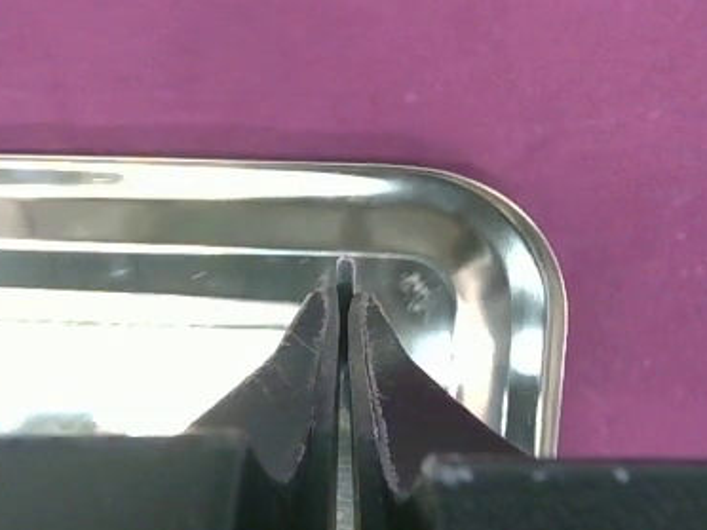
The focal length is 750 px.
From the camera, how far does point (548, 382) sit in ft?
0.563

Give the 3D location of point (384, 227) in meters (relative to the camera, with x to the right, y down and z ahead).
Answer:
(0.007, -0.008, 0.166)

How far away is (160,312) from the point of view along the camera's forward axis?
174mm

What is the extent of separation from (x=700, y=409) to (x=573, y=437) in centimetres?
3.0

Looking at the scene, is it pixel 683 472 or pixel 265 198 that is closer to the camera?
pixel 683 472

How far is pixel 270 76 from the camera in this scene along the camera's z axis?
6.31 inches

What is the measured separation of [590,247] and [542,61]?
4.2cm

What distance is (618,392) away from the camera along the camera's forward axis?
0.572 ft

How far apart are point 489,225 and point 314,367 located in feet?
0.244

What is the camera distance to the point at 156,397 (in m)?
0.179

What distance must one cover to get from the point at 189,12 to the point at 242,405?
10.1cm

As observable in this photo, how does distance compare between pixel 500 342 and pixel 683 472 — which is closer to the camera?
pixel 683 472

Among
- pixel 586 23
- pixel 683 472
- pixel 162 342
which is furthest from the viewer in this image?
pixel 162 342

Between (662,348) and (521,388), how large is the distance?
3.3cm

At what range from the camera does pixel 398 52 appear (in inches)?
6.22

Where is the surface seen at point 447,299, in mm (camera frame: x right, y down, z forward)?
(21, 8, 168)

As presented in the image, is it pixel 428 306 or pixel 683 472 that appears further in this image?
pixel 428 306

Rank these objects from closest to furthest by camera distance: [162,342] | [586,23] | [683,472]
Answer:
1. [683,472]
2. [586,23]
3. [162,342]

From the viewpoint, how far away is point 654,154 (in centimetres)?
16.1

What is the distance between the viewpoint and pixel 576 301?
0.170 m

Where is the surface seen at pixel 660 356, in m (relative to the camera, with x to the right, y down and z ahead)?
(0.070, 0.021, 0.172)

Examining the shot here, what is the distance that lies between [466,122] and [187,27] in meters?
0.064

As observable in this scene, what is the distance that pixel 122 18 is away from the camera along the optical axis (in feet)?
0.520
